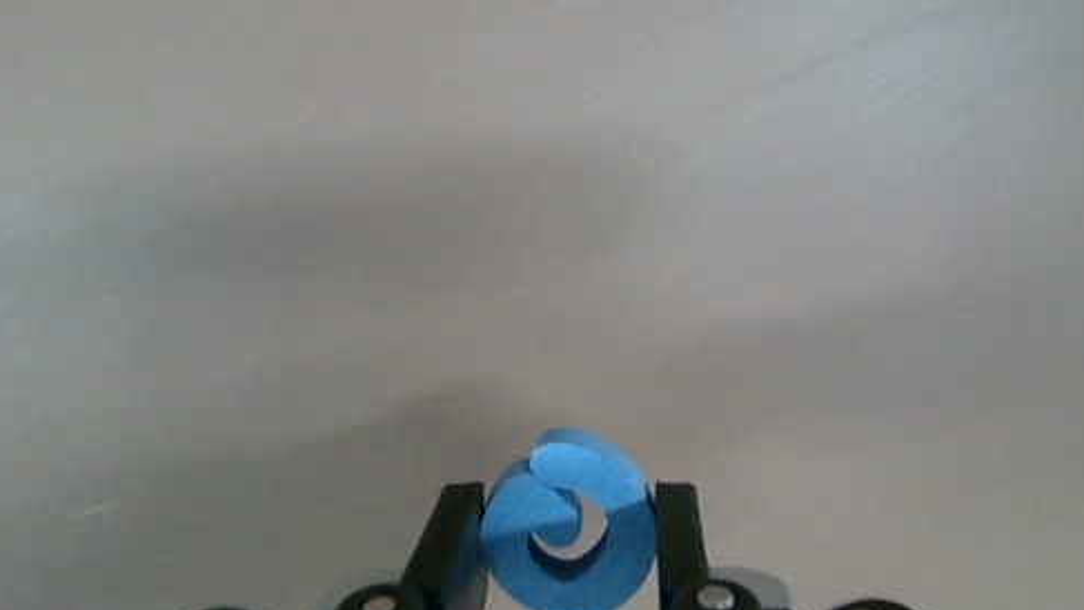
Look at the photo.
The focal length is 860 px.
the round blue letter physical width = 31 mm
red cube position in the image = no red cube visible
